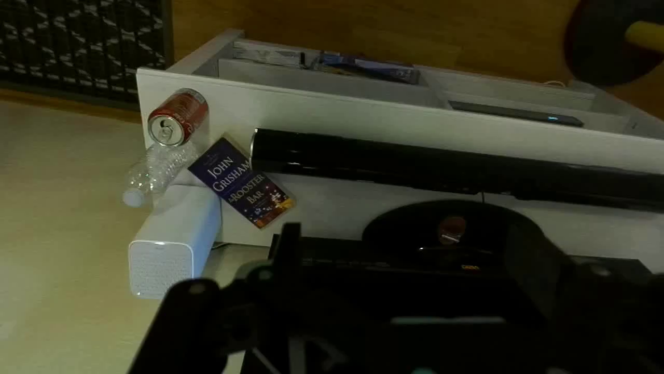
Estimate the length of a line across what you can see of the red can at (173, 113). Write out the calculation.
True size ≈ 6.2 cm
Edges: (163, 103), (192, 132)
Apparent size = √((192 - 163)² + (132 - 103)²) = 41 px
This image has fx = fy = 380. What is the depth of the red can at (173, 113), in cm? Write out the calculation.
Distance from the camera = focal length × true size / apparent size = 380 × 6.2 / 41 = 57.5 cm
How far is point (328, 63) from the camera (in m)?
1.158
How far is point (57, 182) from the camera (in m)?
1.015
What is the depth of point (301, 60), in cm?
115.5
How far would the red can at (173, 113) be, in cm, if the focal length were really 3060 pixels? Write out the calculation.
Distance from the camera = focal length × true size / apparent size = 3060 × 6.2 / 41 = 462.7 cm
